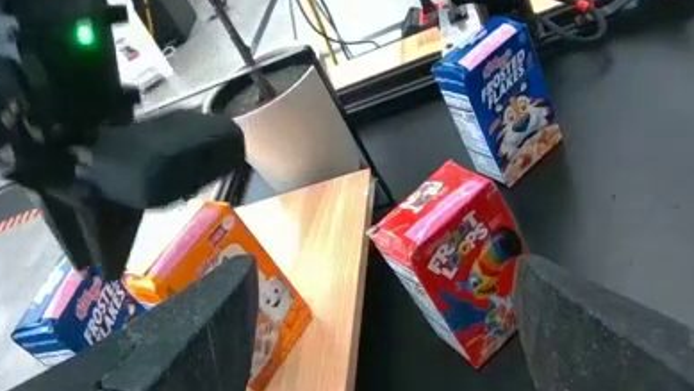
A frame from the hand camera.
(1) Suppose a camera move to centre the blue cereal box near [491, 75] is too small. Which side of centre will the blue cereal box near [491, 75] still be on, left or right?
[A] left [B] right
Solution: B
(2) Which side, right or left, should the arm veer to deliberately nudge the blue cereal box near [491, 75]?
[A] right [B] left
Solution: A
